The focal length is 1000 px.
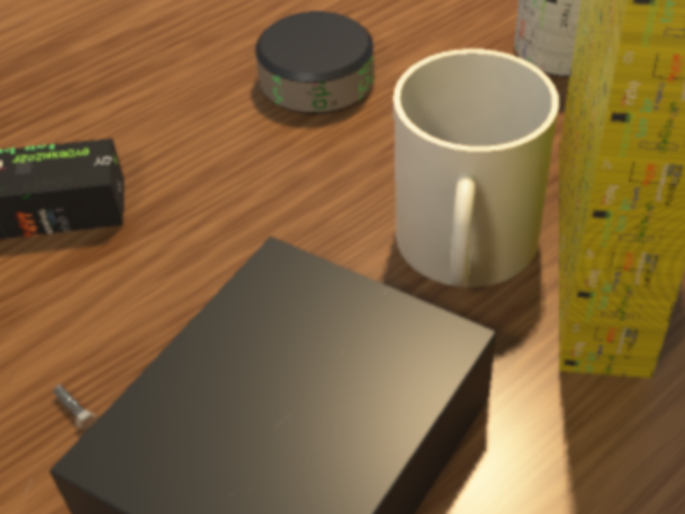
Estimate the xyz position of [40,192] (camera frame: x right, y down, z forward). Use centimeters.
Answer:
(-18.3, -3.9, 62.6)

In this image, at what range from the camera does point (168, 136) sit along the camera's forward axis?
0.716m

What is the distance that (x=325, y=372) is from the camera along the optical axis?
0.490 meters

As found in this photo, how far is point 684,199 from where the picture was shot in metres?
0.451

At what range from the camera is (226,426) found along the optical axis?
471 millimetres

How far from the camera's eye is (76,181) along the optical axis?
631 millimetres

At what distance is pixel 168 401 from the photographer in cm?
48.3

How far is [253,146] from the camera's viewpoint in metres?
0.704

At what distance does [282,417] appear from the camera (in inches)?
18.62

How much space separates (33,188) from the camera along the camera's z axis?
62.8cm
